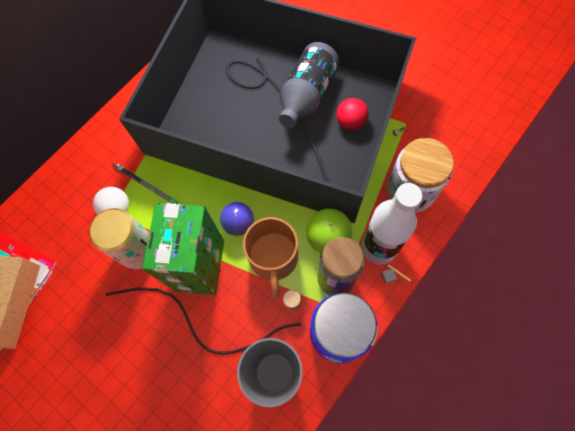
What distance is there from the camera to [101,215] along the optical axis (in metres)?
0.672

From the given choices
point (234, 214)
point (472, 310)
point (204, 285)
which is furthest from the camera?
point (472, 310)

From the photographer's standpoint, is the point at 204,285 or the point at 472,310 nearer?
the point at 204,285

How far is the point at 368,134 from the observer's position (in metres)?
0.835

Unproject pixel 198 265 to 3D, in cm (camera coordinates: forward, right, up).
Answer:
(61.3, -11.9, -6.6)

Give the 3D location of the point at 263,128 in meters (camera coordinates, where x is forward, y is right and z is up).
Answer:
(0.846, -0.044, 0.159)

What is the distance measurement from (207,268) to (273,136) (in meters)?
0.294

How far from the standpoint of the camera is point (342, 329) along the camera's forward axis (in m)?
0.598

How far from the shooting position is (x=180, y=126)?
854mm

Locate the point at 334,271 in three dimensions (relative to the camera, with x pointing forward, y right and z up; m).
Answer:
(0.611, 0.062, -0.074)

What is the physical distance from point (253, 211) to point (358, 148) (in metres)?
0.219

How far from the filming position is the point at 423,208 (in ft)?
2.518

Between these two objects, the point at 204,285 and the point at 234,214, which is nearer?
the point at 204,285

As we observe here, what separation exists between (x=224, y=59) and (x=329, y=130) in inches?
10.08

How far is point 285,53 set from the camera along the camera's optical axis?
900 mm

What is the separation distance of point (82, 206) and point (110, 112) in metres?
0.190

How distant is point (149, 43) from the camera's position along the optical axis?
1.090 metres

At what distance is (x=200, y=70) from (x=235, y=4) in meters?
0.138

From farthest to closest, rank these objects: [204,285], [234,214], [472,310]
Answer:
[472,310]
[234,214]
[204,285]

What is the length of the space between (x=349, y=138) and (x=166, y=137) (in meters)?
0.321

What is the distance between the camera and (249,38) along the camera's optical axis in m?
0.906

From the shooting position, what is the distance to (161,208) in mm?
625

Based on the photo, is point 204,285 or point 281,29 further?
point 281,29
